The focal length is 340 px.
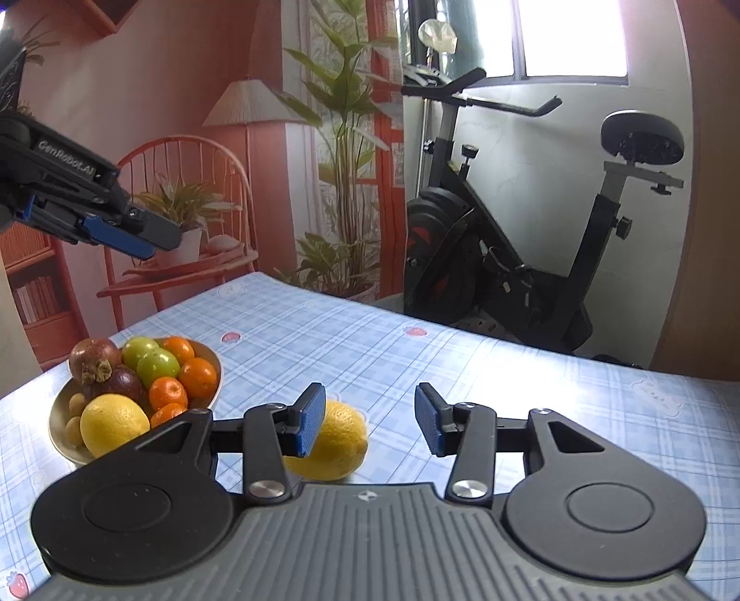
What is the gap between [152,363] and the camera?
26.6cm

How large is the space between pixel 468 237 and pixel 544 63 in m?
0.826

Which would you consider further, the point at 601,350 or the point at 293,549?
the point at 601,350

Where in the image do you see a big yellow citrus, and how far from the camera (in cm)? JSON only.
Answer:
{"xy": [111, 428], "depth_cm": 17.9}

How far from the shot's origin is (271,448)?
0.071 metres

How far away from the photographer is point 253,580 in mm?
34

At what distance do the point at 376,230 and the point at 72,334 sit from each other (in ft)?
3.084

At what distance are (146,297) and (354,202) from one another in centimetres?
64.3

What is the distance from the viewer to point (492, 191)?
3.941ft

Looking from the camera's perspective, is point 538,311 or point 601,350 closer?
point 538,311

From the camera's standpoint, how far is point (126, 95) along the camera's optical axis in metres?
0.554

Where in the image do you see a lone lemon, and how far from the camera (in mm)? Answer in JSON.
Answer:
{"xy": [340, 442], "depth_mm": 192}

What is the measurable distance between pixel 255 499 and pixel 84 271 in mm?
907

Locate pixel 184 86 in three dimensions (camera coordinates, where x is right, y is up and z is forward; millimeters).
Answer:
(-437, 528, 630)

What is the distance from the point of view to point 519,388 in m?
0.289

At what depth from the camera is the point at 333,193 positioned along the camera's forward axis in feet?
3.120

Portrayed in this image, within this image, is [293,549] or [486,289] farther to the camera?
[486,289]

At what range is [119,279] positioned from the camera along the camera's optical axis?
0.711 metres

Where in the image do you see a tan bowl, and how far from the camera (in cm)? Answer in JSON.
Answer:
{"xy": [213, 363], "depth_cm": 30.2}

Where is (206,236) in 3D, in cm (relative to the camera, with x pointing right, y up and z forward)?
(-40.4, 17.5, 80.4)

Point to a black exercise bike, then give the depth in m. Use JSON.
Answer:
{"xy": [509, 254], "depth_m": 0.801}

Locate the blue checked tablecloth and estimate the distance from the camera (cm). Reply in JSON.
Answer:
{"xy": [463, 370], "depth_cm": 32.2}
